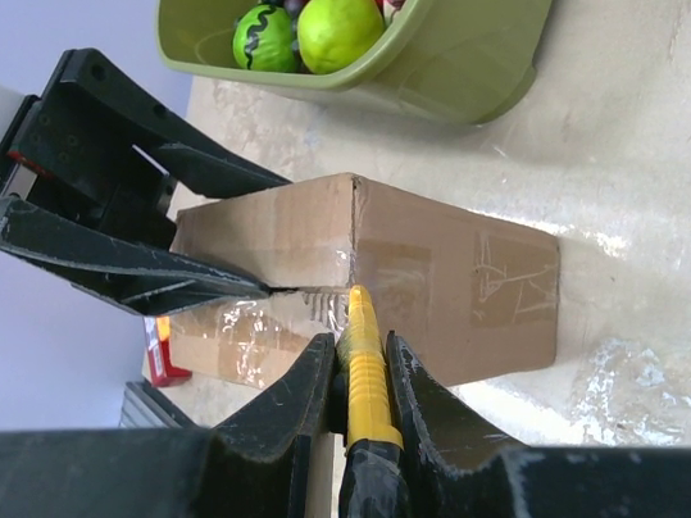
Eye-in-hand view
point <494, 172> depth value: 420 millimetres
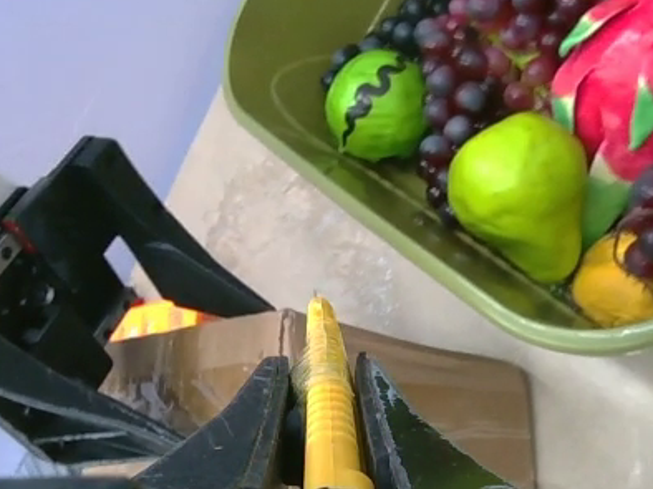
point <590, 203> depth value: 346 millimetres
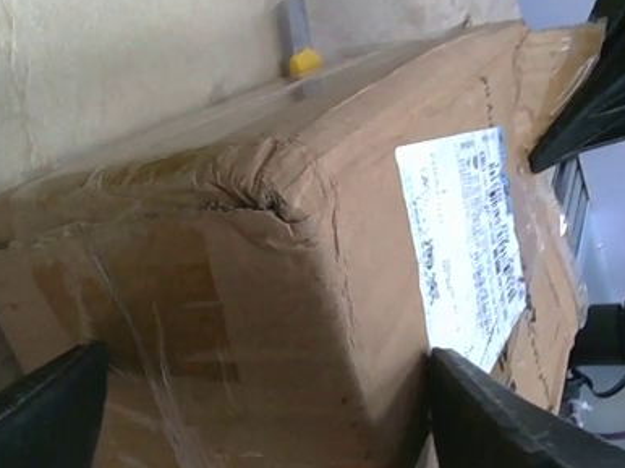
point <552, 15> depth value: 749 millimetres
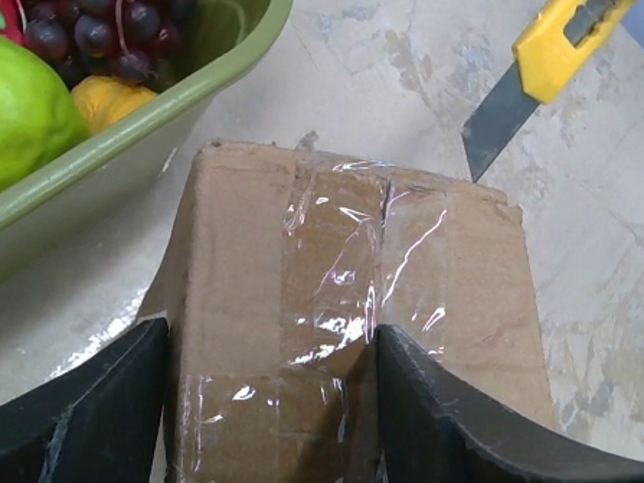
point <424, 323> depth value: 147 millimetres
